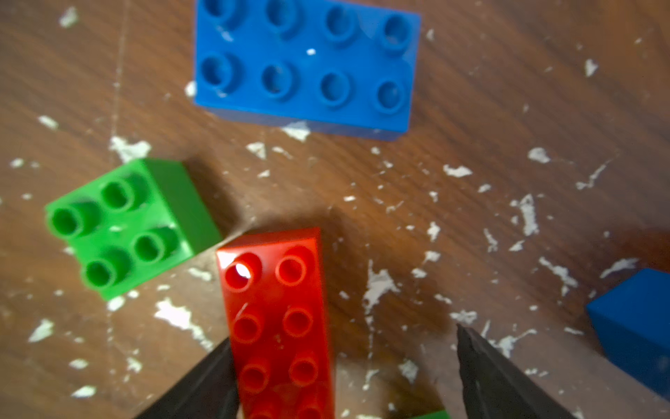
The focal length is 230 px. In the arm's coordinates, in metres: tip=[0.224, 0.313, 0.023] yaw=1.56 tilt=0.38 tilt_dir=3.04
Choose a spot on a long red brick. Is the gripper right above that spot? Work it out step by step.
Long red brick: at (279, 326)
Spot straight below the gripper: (346, 339)
Error right in the picture ≈ -0.022 m
Error up in the picture ≈ 0.018 m
Picture right, in the arm's axes = (cos(yaw), sin(yaw)) = (cos(1.56), sin(1.56)) = (0.011, 1.000)
Picture up, in the arm's axes = (-sin(yaw), cos(yaw)) = (-1.000, 0.011)
Move = error right × picture right + error up × picture up = -0.022 × (0.011, 1.000) + 0.018 × (-1.000, 0.011) = (-0.018, -0.022) m
New position = tip + move = (0.224, 0.313) + (-0.018, -0.022) = (0.206, 0.291) m
Distance to move = √((-0.018)² + (-0.022)²) = 0.028 m
Lined up (within 0.02 m)? 0.028 ≥ 0.02, so no
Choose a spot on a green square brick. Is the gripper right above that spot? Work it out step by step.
Green square brick: at (127, 225)
Spot straight below the gripper: (346, 339)
Error right in the picture ≈ -0.067 m
Error up in the picture ≈ 0.048 m
Picture right, in the arm's axes = (cos(yaw), sin(yaw)) = (cos(1.56), sin(1.56)) = (0.011, 1.000)
Picture up, in the arm's axes = (-sin(yaw), cos(yaw)) = (-1.000, 0.011)
Move = error right × picture right + error up × picture up = -0.067 × (0.011, 1.000) + 0.048 × (-1.000, 0.011) = (-0.049, -0.066) m
New position = tip + move = (0.224, 0.313) + (-0.049, -0.066) = (0.175, 0.247) m
Distance to move = √((-0.049)² + (-0.066)²) = 0.082 m
Lined up (within 0.02 m)? 0.082 ≥ 0.02, so no
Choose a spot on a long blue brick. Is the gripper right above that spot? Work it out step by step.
Long blue brick: at (307, 65)
Spot straight below the gripper: (346, 339)
Error right in the picture ≈ -0.012 m
Error up in the picture ≈ 0.091 m
Picture right, in the arm's axes = (cos(yaw), sin(yaw)) = (cos(1.56), sin(1.56)) = (0.011, 1.000)
Picture up, in the arm's axes = (-sin(yaw), cos(yaw)) = (-1.000, 0.011)
Move = error right × picture right + error up × picture up = -0.012 × (0.011, 1.000) + 0.091 × (-1.000, 0.011) = (-0.091, -0.011) m
New position = tip + move = (0.224, 0.313) + (-0.091, -0.011) = (0.133, 0.302) m
Distance to move = √((-0.091)² + (-0.011)²) = 0.092 m
Lined up (within 0.02 m)? 0.092 ≥ 0.02, so no
